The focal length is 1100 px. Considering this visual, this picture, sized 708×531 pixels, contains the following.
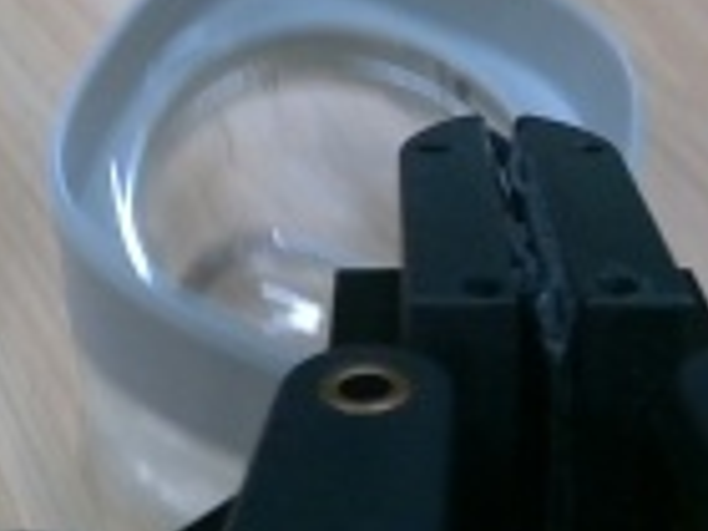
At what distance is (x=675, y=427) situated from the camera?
0.228 feet

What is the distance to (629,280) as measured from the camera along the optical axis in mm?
80

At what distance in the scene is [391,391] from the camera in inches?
2.90

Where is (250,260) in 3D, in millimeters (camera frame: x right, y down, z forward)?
(-23, -2, 252)

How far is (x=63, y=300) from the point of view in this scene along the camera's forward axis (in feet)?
0.799

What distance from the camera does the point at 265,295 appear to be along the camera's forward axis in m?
0.248

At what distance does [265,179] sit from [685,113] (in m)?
0.117

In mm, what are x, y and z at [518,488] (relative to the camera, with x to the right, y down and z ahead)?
(12, 16, 82)

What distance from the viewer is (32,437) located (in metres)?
0.229

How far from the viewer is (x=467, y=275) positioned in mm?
83

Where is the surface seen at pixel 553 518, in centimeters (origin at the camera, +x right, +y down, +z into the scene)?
(1.4, 1.8, 8.1)

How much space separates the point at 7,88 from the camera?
0.266 m

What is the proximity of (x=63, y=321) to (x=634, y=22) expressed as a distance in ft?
0.576

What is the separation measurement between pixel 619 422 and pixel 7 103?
218 mm

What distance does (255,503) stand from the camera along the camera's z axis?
0.205 ft
